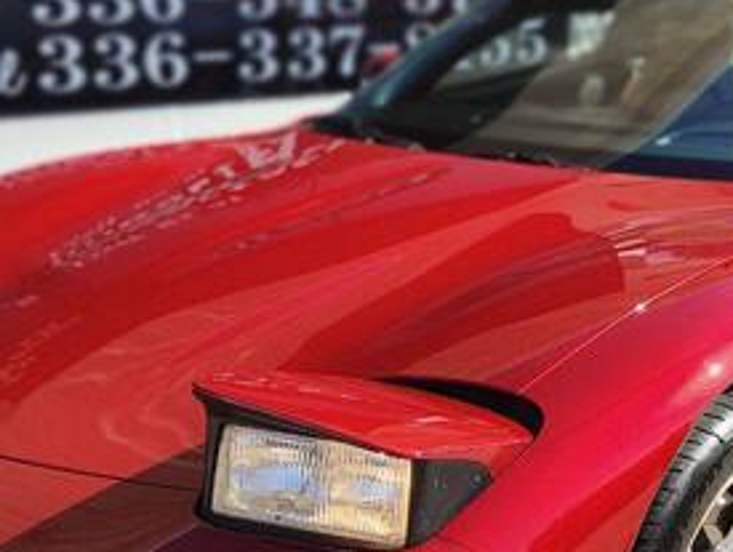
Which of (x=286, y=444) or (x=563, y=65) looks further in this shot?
(x=563, y=65)

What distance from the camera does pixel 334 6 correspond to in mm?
6842

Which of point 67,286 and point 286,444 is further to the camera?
point 67,286

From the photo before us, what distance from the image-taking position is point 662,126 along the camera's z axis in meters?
3.11

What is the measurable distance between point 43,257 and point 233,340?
602 millimetres

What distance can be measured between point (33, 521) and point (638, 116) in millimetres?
1696

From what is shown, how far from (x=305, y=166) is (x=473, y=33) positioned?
873mm

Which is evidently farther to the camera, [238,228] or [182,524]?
[238,228]

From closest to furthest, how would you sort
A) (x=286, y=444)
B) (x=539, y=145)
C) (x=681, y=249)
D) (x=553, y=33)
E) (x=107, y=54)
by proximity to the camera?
(x=286, y=444) < (x=681, y=249) < (x=539, y=145) < (x=553, y=33) < (x=107, y=54)

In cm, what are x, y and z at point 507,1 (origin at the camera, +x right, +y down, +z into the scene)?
(37, -72, 394)

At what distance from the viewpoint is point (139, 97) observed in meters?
6.35

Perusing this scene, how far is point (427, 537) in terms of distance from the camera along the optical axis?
1.84 meters

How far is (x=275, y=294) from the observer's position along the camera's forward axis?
2.50 metres

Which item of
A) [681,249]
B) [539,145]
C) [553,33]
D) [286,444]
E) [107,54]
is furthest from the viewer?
[107,54]

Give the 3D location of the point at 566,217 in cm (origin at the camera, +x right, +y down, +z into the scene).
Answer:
(36, -11, 266)

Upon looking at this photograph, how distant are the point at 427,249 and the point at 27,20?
389cm

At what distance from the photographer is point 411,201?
2826mm

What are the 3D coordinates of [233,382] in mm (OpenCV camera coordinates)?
(-176, 142, 1952)

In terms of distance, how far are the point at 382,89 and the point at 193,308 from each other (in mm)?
1334

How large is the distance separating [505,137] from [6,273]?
1.10 m

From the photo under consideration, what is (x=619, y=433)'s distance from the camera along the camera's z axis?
2.01m

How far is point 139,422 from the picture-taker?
2.22m

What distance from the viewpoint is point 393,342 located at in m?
2.25
